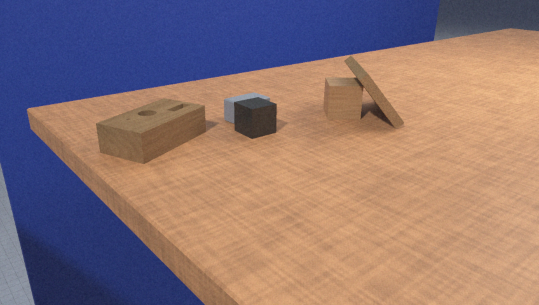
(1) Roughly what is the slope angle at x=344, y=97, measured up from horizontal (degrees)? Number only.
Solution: 90
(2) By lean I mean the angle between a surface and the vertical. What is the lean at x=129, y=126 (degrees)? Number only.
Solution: 89
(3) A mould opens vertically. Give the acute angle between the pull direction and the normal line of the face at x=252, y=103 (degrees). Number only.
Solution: 0
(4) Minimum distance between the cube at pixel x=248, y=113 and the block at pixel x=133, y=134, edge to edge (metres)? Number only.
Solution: 0.03
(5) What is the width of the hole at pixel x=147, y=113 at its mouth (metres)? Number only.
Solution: 0.02
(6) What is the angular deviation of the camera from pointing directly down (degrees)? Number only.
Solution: 67
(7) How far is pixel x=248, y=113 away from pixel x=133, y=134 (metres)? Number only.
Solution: 0.12
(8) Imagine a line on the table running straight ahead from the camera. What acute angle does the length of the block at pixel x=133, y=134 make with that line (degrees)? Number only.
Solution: 27
